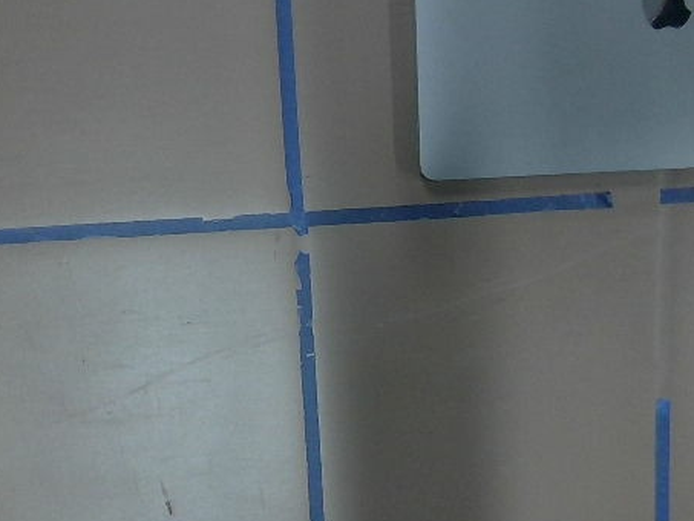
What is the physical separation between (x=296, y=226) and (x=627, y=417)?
0.861 ft

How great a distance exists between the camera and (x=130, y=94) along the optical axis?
460mm

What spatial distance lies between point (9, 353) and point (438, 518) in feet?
1.04

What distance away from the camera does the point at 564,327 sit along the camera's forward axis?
48.6 cm

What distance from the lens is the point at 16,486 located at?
480 mm

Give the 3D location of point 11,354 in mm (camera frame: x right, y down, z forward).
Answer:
(-229, 64, 472)

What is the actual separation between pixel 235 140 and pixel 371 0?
0.12m

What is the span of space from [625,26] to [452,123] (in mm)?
121

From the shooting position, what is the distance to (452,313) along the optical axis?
0.48 m

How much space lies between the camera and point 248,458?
485 millimetres

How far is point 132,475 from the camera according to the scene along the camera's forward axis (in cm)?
48.3

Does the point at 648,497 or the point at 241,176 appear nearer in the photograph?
the point at 241,176

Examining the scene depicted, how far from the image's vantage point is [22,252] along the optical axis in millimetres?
466

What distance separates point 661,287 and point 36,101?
42.9 cm

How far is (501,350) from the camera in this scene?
0.49 meters

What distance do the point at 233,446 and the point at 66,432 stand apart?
11.6cm

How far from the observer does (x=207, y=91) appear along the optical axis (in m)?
0.46

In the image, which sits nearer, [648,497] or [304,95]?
[304,95]

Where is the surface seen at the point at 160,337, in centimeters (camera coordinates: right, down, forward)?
(-12.7, 5.3, 47.5)

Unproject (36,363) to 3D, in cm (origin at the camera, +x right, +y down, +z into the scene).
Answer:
(-21.2, 7.0, 47.3)
